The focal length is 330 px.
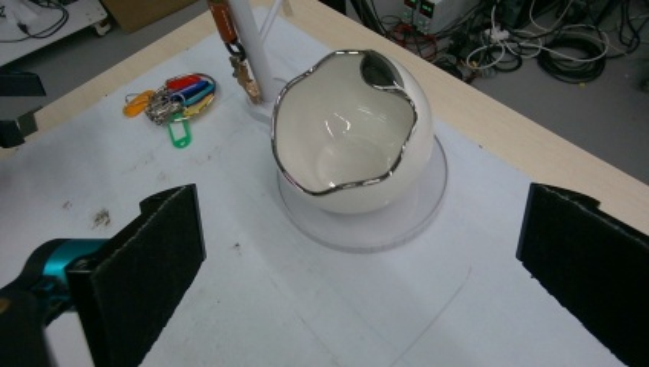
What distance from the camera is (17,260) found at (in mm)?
334

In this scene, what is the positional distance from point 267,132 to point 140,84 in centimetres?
21.1

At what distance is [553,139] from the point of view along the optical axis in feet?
1.176

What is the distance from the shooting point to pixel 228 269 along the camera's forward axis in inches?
11.98

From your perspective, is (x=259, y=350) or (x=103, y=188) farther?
(x=103, y=188)

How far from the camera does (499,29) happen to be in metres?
1.306

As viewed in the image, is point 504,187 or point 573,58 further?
point 573,58

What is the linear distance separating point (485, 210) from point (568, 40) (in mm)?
1353

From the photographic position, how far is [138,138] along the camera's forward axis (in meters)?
0.399

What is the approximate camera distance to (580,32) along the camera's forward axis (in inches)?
49.69

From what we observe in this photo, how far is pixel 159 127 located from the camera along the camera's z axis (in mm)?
403

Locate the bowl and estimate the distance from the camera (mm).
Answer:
(352, 138), 331 mm

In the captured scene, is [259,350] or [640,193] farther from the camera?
[640,193]

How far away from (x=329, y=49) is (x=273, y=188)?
0.212 meters

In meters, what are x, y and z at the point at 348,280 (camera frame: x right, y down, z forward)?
(0.021, 0.085, 0.288)

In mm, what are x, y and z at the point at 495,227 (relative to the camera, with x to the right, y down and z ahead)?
(154, 40, 298)

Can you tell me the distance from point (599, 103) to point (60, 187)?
147.1cm

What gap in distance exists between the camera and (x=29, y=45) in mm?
1535
